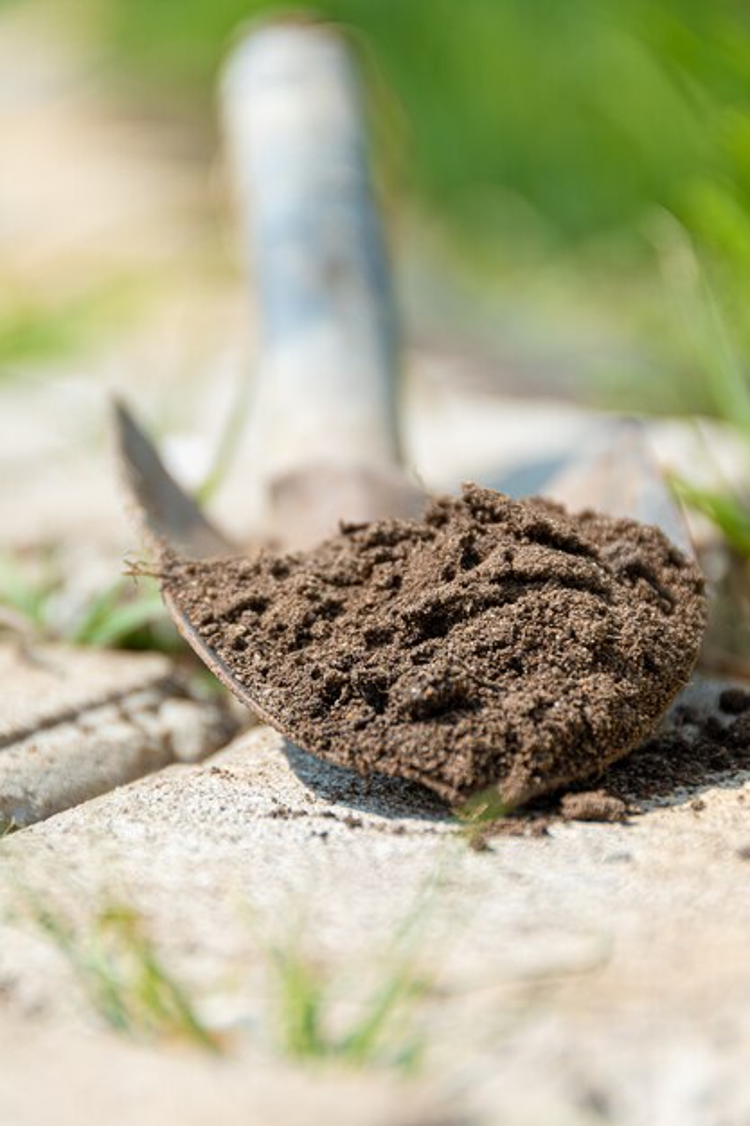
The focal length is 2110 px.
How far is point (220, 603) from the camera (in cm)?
28.1
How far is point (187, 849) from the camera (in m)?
0.25
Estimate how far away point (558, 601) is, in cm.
27.2
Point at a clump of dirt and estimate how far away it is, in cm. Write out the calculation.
Position in the image: (459, 643)
Edge pixels: (178, 610), (696, 643)
Apparent size = √((696 - 178)² + (643 - 610)²) = 519 px
Physical size ≈ 6.7 cm
Depth = focal length · physical size / apparent size = 2110 · 6.7 / 519 = 27.2 cm
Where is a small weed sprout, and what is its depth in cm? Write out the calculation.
Position in the image: (125, 975)
Edge pixels: (26, 896), (220, 1051)
Apparent size = √((220 - 26)² + (1051 - 896)²) = 248 px
Physical size ≈ 2.6 cm
Depth = focal length · physical size / apparent size = 2110 · 2.6 / 248 = 22.1 cm
